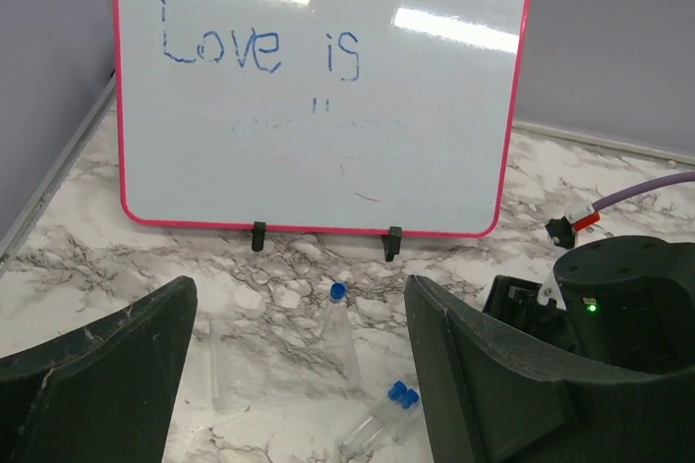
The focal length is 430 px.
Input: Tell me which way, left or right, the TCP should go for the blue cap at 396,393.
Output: right
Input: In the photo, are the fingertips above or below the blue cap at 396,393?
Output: above
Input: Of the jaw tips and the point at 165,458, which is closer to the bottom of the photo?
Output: the point at 165,458
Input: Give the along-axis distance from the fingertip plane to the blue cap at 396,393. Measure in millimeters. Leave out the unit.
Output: 61
